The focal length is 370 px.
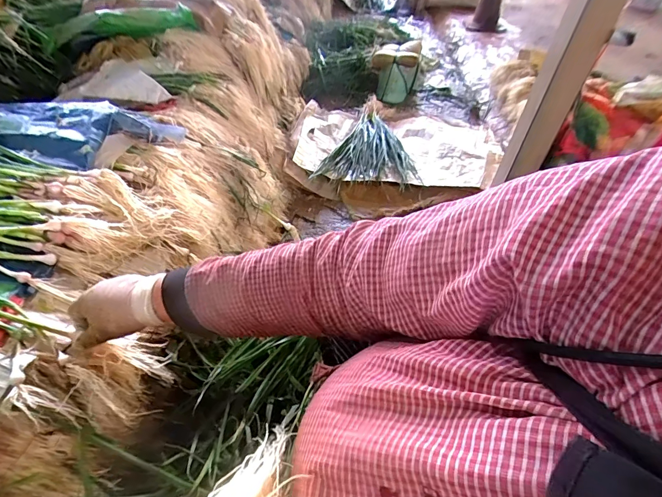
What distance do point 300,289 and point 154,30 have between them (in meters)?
0.991

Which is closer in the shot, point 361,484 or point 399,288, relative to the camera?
point 361,484

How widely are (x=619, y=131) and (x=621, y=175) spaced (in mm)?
857

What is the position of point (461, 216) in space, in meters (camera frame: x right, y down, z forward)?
(0.092, -0.023, 0.260)

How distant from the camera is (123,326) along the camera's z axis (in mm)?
406

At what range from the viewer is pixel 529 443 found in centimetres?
18.2

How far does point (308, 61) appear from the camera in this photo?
1661 millimetres

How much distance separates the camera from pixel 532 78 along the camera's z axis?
5.088ft

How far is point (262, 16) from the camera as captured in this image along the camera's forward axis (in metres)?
1.245

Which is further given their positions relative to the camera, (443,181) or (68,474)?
(443,181)

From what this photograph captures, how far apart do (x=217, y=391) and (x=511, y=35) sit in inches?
93.61

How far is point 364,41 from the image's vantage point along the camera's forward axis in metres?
1.758

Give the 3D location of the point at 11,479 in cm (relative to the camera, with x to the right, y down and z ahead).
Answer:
(-34.0, 24.5, 39.1)

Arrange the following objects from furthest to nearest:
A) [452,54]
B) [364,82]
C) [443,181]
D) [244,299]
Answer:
[452,54] → [364,82] → [443,181] → [244,299]

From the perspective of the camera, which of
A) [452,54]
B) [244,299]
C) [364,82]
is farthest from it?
[452,54]

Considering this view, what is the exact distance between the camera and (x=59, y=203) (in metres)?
0.562

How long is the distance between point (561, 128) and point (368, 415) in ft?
3.235

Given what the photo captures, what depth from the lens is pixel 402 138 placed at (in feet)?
4.874

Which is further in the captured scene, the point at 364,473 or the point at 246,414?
the point at 246,414

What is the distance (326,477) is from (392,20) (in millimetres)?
2448

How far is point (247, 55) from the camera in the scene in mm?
1096

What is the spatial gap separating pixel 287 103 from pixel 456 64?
112.4 cm

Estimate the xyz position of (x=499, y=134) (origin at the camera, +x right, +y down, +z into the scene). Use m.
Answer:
(0.721, -0.489, 1.572)
